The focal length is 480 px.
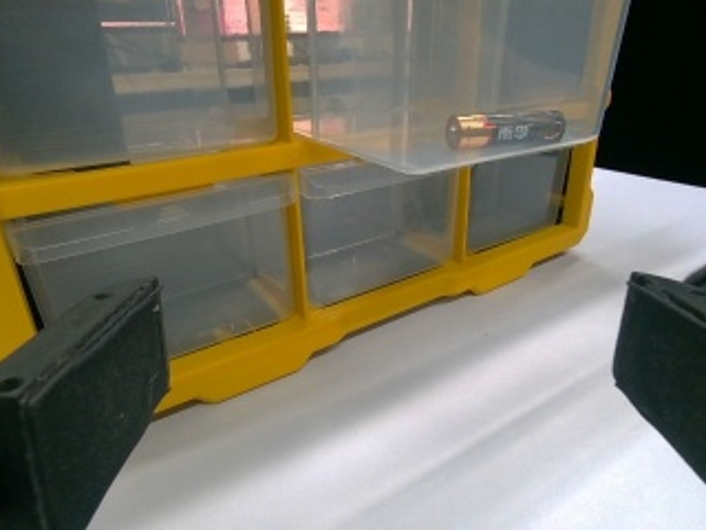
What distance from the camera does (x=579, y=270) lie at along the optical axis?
14.36 inches

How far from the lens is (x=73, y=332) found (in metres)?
0.070

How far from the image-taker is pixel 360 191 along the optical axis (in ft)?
0.811

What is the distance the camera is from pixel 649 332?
86 mm

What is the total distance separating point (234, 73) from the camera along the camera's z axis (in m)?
0.205

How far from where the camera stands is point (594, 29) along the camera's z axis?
224 mm

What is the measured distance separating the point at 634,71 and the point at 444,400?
1.035 meters

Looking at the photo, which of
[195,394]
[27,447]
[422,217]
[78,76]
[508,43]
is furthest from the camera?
[422,217]

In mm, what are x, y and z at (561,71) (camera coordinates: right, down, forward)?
(95, -88, 221)

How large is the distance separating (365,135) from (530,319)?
0.576ft

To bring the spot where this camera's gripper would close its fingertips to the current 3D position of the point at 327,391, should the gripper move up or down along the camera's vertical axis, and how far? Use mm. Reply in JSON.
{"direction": "down", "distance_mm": 58}

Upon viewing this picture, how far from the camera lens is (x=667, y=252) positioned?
386 millimetres

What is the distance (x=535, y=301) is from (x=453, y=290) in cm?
5.7

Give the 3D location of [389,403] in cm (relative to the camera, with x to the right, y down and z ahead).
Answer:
(1.8, 6.9, 24.0)

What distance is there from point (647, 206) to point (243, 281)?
430 mm

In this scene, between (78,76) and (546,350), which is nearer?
(78,76)

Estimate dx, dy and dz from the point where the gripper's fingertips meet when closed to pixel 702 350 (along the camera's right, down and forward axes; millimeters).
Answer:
(48, 6, -38)

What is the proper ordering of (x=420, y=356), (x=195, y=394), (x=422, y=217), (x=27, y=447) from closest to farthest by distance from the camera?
(x=27, y=447)
(x=195, y=394)
(x=420, y=356)
(x=422, y=217)

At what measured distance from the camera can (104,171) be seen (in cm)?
18.3

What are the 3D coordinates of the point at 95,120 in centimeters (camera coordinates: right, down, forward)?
(-9.9, -5.6, 18.1)

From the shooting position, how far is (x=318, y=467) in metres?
0.204

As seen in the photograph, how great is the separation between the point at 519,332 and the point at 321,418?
0.137 metres

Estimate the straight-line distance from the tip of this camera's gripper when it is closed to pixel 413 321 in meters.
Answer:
0.198

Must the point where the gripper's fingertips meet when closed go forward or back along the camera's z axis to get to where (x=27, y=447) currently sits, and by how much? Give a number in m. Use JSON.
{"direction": "back", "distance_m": 0.059}

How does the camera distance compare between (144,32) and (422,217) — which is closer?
(144,32)

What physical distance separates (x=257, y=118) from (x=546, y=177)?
0.773 ft
